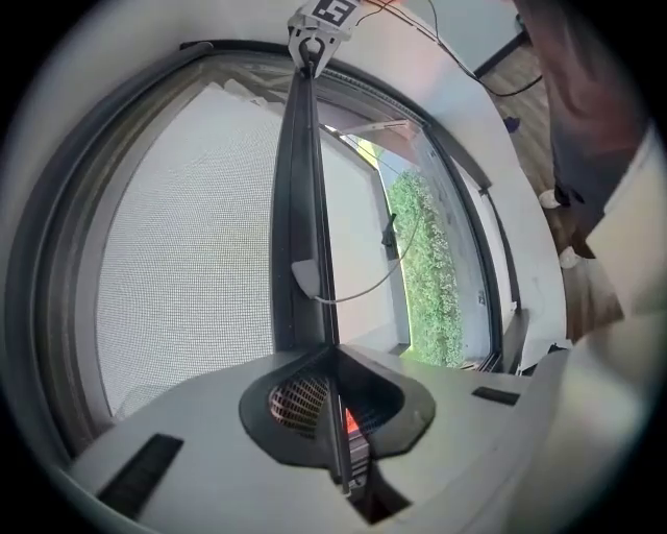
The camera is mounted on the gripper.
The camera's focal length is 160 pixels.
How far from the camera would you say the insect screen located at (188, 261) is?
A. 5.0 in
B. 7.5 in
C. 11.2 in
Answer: B
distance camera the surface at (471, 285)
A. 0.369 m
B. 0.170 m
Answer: A
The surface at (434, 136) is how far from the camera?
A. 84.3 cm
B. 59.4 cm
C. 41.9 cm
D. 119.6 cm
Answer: C
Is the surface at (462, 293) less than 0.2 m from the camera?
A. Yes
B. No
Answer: B
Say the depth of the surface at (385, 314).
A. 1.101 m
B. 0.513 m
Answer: B
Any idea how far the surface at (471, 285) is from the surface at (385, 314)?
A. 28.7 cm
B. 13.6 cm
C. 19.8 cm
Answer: A
